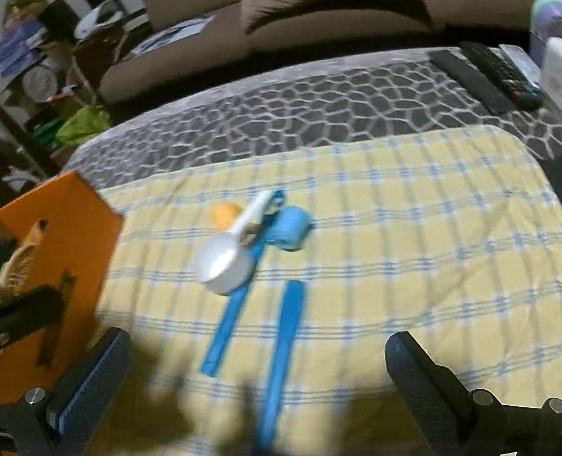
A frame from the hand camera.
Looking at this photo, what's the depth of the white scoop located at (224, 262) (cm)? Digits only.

21.6

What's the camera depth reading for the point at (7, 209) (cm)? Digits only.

30.4

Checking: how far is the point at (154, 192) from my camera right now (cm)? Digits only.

33.9

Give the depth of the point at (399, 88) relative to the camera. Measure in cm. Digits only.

34.1

